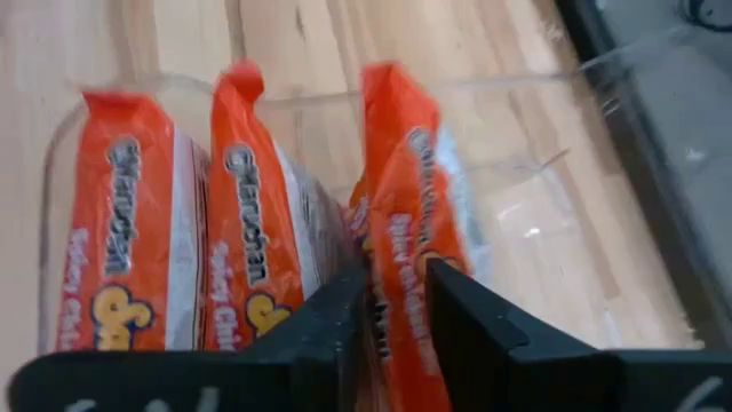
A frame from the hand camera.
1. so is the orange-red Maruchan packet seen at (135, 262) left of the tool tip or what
yes
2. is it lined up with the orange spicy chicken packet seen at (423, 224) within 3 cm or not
yes
